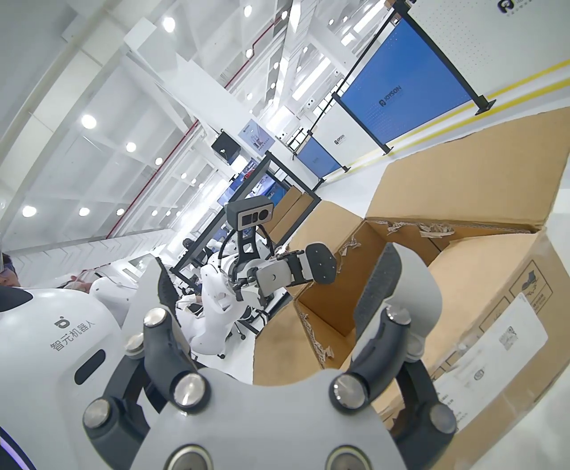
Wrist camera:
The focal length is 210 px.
The camera is separated from the spot at (271,93) by 5.45 m.
The scene depth at the spot at (409,119) is 2.50 m.
Between the spot at (399,345) and the box at (467,221), the one lying at greater depth is the box at (467,221).
